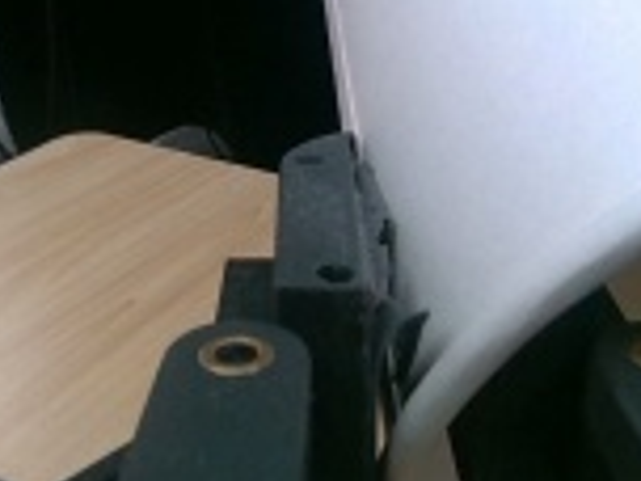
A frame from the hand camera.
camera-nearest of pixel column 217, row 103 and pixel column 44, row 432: Pixel column 44, row 432.
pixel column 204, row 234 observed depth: 462 millimetres.
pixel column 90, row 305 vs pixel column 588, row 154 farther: Pixel column 90, row 305.
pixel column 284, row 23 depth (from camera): 1350 millimetres.
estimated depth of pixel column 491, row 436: 81 millimetres.
